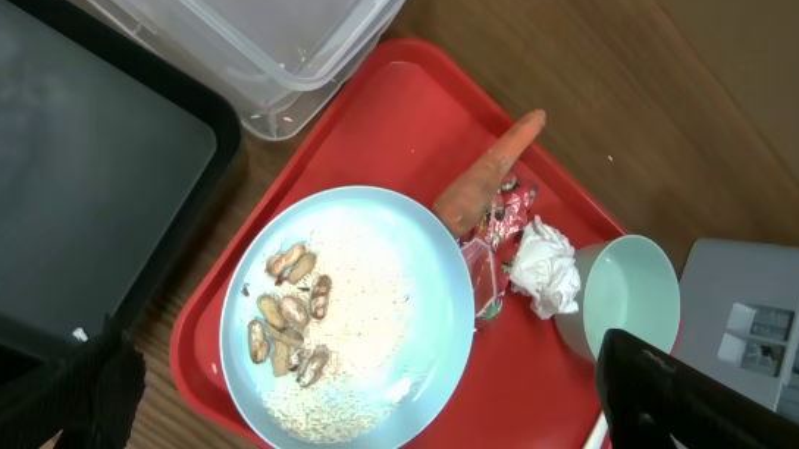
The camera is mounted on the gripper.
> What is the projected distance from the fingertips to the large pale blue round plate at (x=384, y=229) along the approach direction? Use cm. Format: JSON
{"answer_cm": 22.6}
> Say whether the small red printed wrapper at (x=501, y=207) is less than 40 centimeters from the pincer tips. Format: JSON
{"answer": true}
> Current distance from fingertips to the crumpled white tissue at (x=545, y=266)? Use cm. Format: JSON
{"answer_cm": 30.9}
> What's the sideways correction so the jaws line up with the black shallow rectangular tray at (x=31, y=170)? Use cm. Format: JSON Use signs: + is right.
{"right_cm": -19.1}
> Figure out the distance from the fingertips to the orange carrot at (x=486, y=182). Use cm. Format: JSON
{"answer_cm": 27.7}
